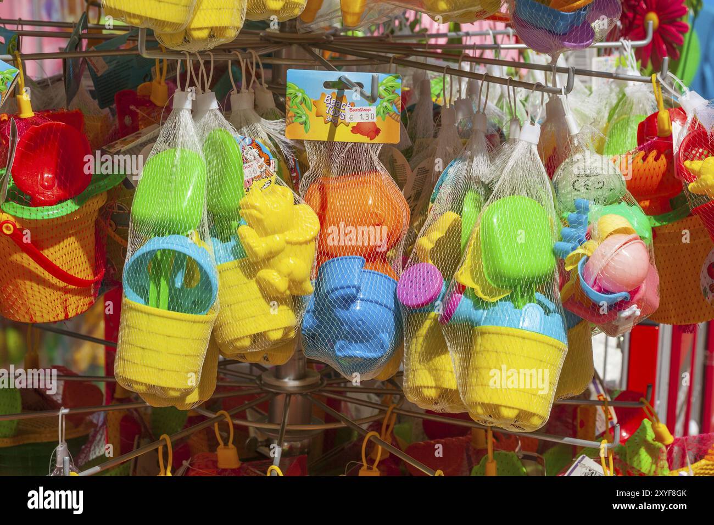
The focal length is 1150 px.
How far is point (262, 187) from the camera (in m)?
1.336
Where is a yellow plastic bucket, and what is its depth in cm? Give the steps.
Pixel: (498, 377)
Edges: (497, 425), (525, 330)
Apparent size = sqrt((525 - 497)^2 + (425 - 330)^2) = 99 px
True size: about 10.9 cm
Depth = focal length * true size / apparent size = 1150 * 10.9 / 99 = 126.6 cm
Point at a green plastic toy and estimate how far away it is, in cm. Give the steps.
Pixel: (223, 176)
Edges: (219, 128), (226, 240)
Apparent size = sqrt((226 - 219)^2 + (240 - 128)^2) = 112 px
True size: about 13.0 cm
Depth = focal length * true size / apparent size = 1150 * 13.0 / 112 = 133.5 cm
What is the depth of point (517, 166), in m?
1.328
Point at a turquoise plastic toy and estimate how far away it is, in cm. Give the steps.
Pixel: (172, 275)
Edges: (124, 266), (218, 285)
Apparent size = sqrt((218 - 124)^2 + (285 - 266)^2) = 96 px
True size: about 10.7 cm
Depth = focal length * true size / apparent size = 1150 * 10.7 / 96 = 128.2 cm
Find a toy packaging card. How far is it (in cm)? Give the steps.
Pixel: (343, 106)
Edges: (286, 104), (400, 109)
Apparent size = sqrt((400 - 286)^2 + (109 - 104)^2) = 114 px
True size: about 13.3 cm
Depth = focal length * true size / apparent size = 1150 * 13.3 / 114 = 134.2 cm
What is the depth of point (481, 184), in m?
1.372
